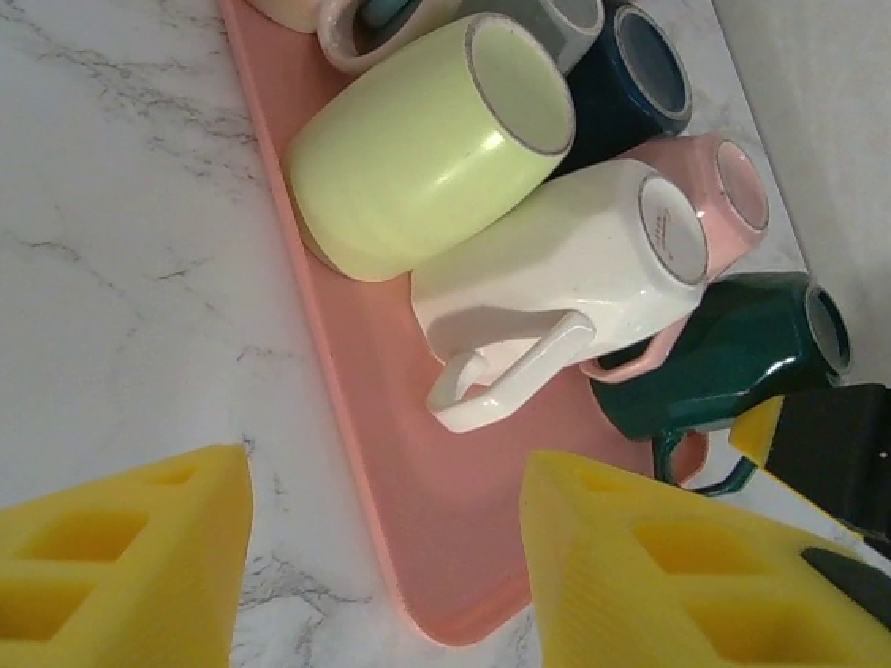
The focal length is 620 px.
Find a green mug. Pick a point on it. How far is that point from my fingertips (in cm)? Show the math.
Where the fingertips would meet: pixel (388, 480), depth ≈ 9.5 cm
Green mug: pixel (733, 361), depth ≈ 30.2 cm
Forward = object depth - fingertip depth = 30.2 - 9.5 = 20.7 cm
Right of the fingertips ≈ 17.1 cm
Down from the fingertips ≈ 0.7 cm
Straight-line distance = sqrt(forward^2 + right^2 + down^2) = sqrt(20.7^2 + 17.1^2 + 0.7^2) = 26.9 cm
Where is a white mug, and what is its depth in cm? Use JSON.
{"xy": [559, 282], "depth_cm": 23.1}
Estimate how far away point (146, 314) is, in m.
0.223
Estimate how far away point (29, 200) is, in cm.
21.0
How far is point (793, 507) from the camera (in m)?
0.469
